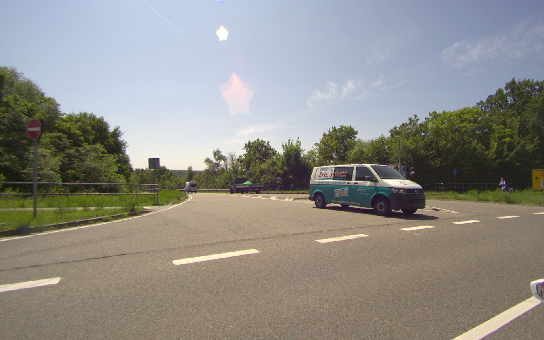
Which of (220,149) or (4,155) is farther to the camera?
(220,149)

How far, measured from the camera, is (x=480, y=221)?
873 cm

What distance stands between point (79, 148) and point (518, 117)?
54457 mm

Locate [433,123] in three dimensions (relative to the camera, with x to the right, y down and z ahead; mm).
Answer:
(20456, -6008, 35721)

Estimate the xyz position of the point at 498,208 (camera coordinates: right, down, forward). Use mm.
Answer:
(10135, 1562, 12605)

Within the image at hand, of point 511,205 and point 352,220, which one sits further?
point 511,205

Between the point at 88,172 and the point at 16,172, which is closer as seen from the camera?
the point at 16,172

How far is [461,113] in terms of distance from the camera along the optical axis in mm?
37930

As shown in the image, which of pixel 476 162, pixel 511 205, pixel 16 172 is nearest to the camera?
pixel 511 205

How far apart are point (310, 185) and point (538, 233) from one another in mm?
8250

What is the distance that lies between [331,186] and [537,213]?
8.05 m

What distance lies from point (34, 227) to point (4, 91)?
27.8 meters

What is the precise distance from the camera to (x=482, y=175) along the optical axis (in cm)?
3470

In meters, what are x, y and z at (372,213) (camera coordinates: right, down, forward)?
(3.56, 1.44, 10.06)

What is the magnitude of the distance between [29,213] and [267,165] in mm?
36621

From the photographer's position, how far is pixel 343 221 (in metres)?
8.28

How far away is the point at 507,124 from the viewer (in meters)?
37.4

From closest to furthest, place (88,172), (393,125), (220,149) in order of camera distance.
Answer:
(88,172) → (393,125) → (220,149)

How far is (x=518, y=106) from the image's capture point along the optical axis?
39.6 meters

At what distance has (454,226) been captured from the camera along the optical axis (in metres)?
7.72

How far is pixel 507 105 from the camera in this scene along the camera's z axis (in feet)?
129

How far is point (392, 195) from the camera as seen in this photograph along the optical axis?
9812 millimetres

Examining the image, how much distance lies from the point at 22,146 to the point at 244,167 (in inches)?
1315
